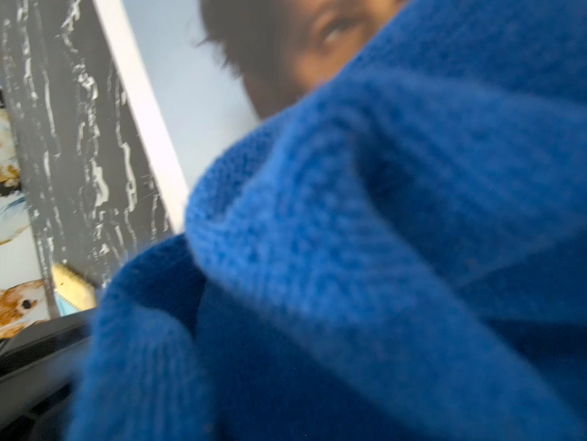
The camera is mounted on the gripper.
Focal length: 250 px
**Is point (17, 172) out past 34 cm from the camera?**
Yep

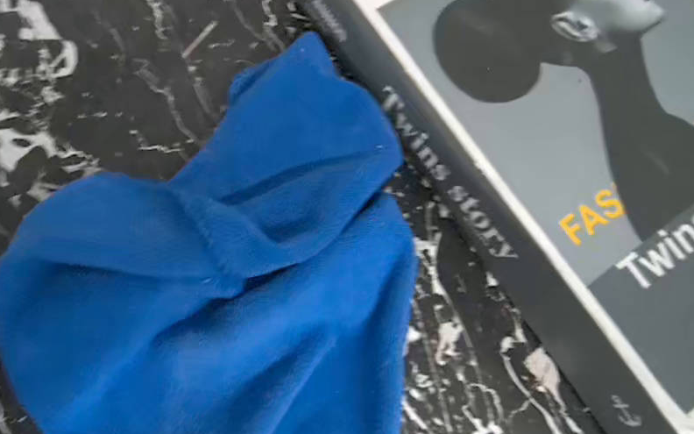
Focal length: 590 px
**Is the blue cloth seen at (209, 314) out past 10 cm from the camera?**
Yep

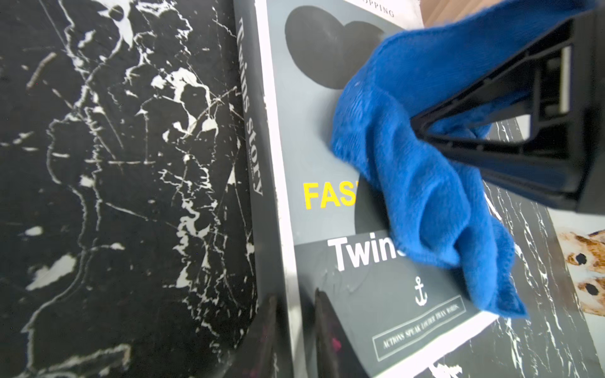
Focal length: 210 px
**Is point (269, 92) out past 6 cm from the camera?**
Yep

